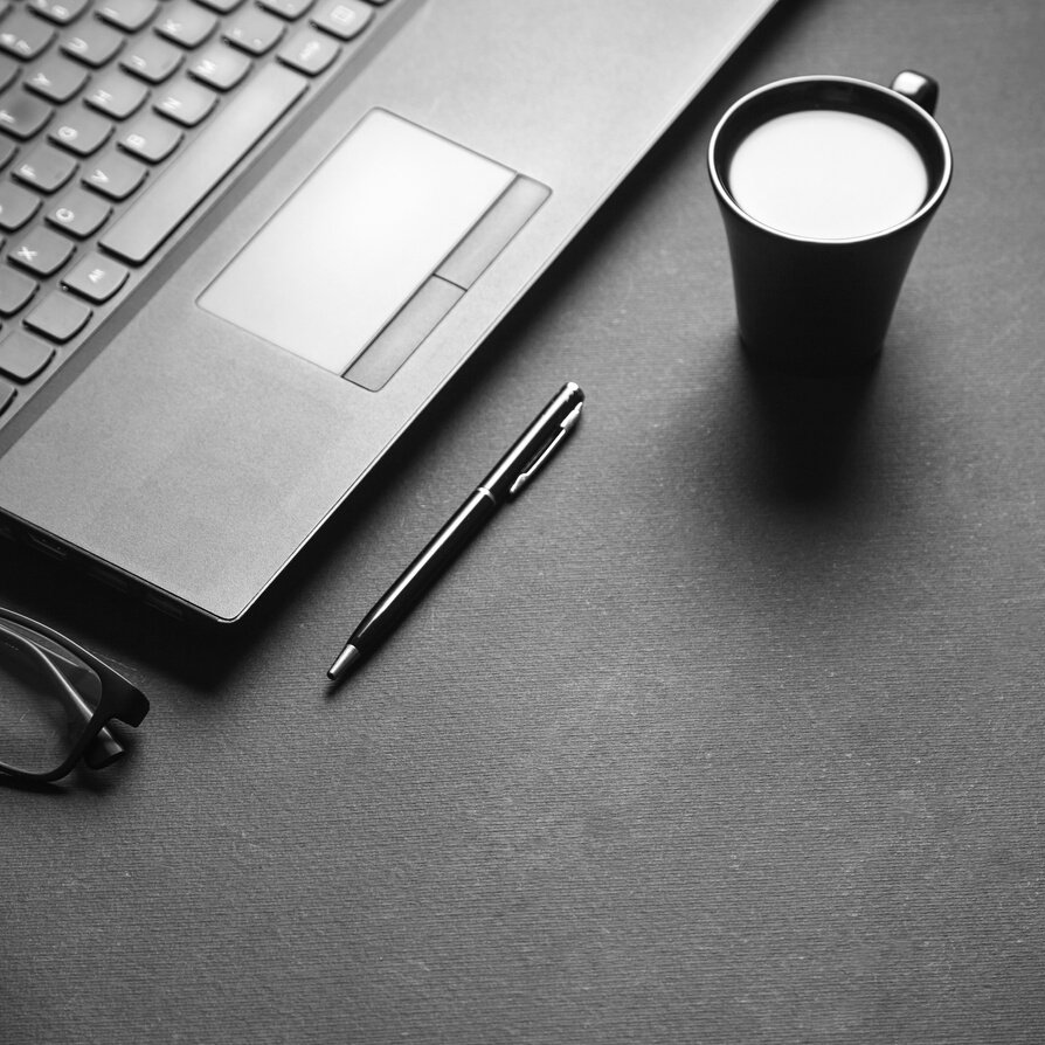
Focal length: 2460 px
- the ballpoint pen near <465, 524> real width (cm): 1
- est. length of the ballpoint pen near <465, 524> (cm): 12
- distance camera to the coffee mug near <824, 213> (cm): 73
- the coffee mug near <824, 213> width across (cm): 9
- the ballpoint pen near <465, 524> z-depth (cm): 78
